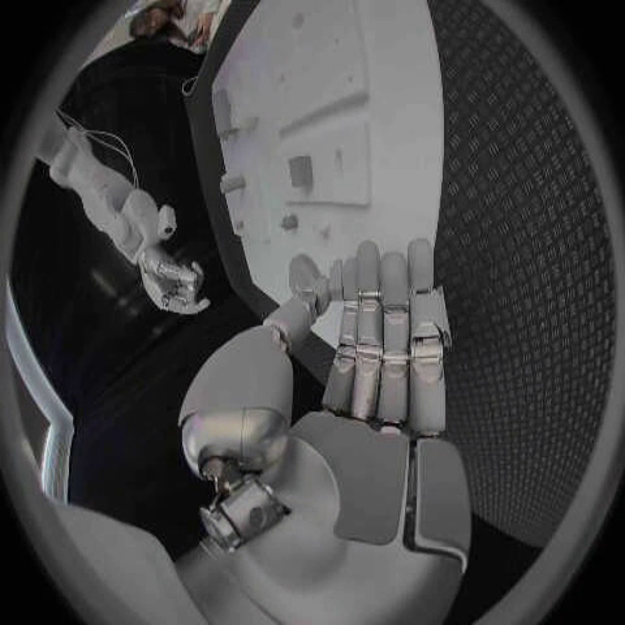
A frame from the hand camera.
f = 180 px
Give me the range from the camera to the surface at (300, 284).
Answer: 21.6 cm
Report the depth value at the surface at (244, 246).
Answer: 37.2 cm
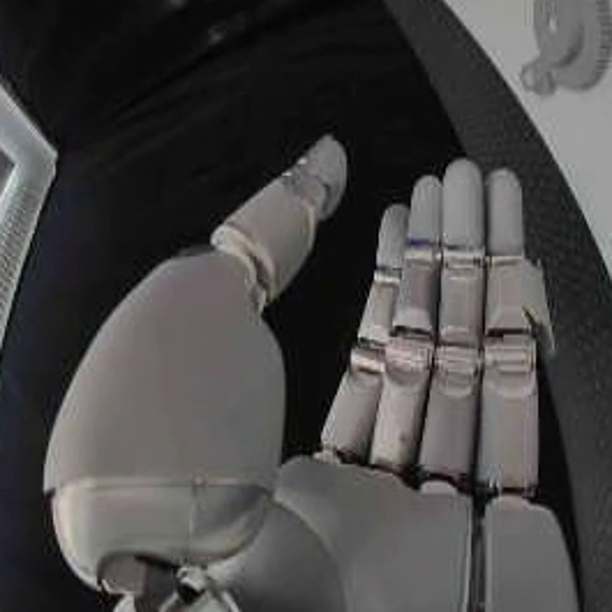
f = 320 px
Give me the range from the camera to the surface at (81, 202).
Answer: 105.7 cm
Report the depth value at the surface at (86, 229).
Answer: 99.4 cm
